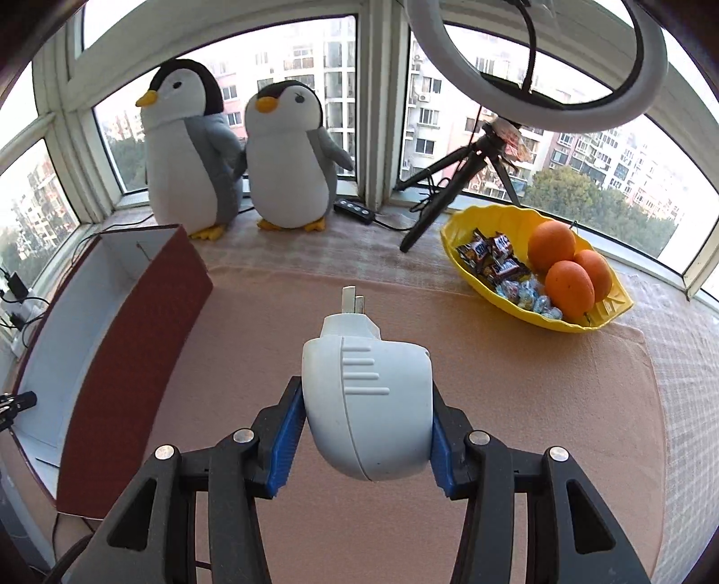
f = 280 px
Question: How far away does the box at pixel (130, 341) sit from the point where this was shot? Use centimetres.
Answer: Roughly 18.4 cm from the viewpoint.

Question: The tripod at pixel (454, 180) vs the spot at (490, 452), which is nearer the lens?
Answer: Going with the spot at (490, 452).

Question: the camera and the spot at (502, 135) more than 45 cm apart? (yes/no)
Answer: no

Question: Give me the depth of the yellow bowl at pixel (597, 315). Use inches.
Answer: It's about 11.0 in away.

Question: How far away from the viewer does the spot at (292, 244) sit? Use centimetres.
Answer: Depth: 37.0 cm.

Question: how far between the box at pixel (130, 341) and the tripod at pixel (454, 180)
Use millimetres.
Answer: 388 mm

